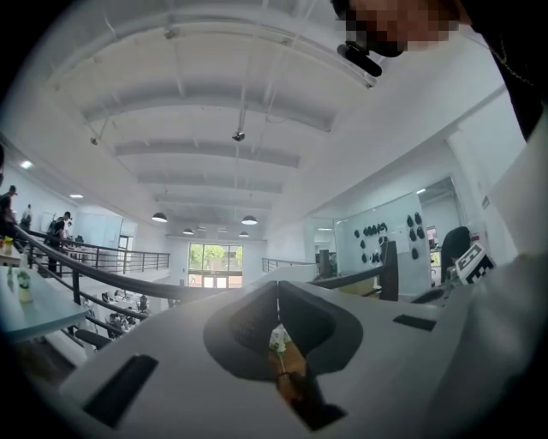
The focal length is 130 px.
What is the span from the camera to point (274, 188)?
15.438ft

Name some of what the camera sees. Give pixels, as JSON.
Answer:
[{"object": "umbrella", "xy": [307, 397]}]

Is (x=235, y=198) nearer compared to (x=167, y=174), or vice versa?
(x=167, y=174)

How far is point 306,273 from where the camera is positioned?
228.4 cm

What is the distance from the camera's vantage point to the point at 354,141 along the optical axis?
62.92 inches

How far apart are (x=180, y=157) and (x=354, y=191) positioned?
164.71 inches

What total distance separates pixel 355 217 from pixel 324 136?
256.3 centimetres

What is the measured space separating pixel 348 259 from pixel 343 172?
9.889ft

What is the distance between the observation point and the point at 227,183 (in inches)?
167.86

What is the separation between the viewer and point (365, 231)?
3.261m

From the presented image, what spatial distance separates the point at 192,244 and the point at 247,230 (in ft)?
10.009

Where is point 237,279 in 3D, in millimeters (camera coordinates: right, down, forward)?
(-1888, 3111, 6092)

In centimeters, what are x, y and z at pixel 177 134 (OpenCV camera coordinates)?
(-219.2, -191.5, 220.5)

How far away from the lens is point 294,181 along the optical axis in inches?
147.68

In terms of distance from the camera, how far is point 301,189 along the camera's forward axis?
10.718 feet

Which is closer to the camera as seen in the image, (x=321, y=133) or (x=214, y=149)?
(x=321, y=133)

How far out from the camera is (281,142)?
282.9cm

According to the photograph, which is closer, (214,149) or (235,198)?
(214,149)
